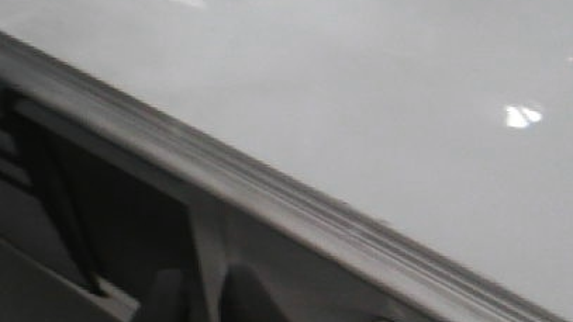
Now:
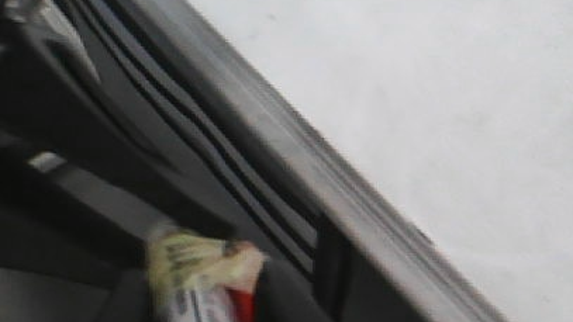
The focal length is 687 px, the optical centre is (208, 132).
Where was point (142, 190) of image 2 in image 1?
moved
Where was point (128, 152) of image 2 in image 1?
moved
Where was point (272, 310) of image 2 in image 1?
on the gripper
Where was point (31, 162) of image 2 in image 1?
moved
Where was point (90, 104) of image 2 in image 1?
moved
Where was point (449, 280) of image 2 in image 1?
[13, 44]
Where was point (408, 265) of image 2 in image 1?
out of view
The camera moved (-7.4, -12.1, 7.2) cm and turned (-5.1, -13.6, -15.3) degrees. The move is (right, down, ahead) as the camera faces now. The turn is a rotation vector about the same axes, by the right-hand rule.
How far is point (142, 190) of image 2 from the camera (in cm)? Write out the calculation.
Same point in image 1: it moved, so can't triangulate
Depth ≈ 15.7 cm
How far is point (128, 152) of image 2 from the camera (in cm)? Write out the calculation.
Same point in image 1: it moved, so can't triangulate
Depth ≈ 15.5 cm
